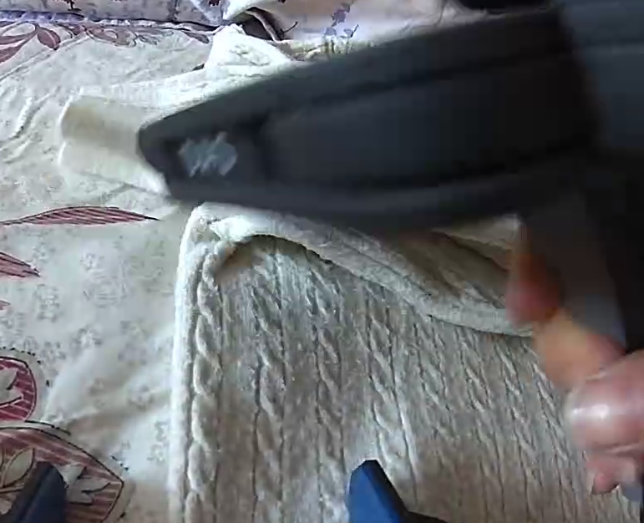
Relative to the spot at pixel [231, 510], the spot at pixel [479, 485] is further back by 32 mm.
Relative to the camera, the spot at pixel [123, 188] sits at a depth of 181 mm.
From the lens, the spot at pixel [450, 381] is about 162 mm away.
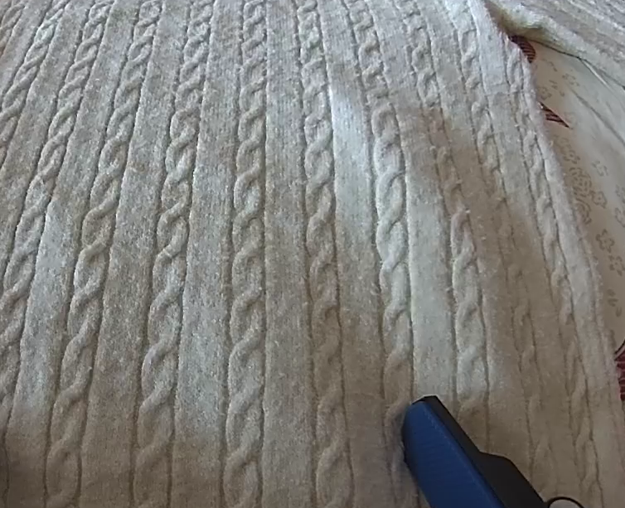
Relative to the spot at pixel [572, 459], the spot at pixel [339, 113] is further back by 36 mm.
Relative to the camera, the spot at pixel [457, 359] sits at a depth of 119 mm.
From the lens, the spot at pixel [153, 73] is about 146 mm away.
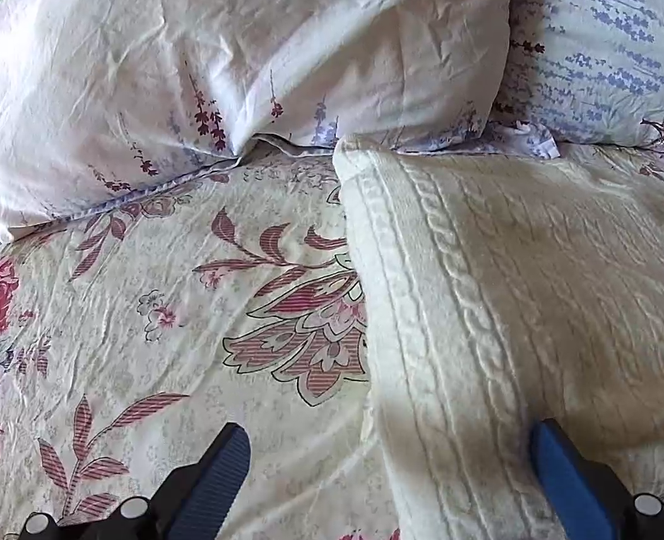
Relative to the spot at pixel [543, 300], the spot at pixel [88, 324] is further back by 97 mm.
Relative to the camera, the spot at pixel [382, 109] sits at a depth of 256 mm.
From the lens, the spot at pixel [167, 170] is about 285 mm away.
